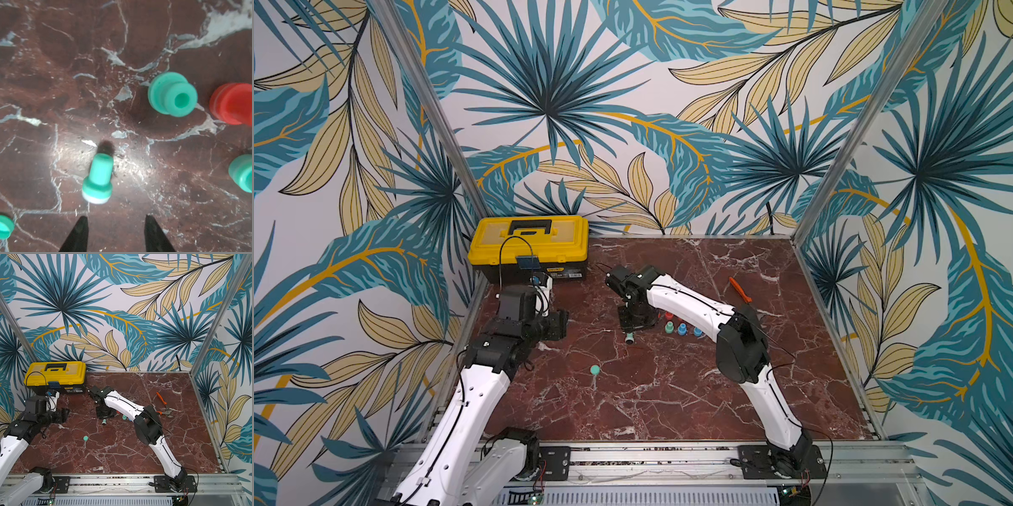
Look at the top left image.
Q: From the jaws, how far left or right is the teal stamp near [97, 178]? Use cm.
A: 1.6 centimetres left
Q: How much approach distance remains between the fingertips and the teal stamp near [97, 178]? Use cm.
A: 3.7 centimetres
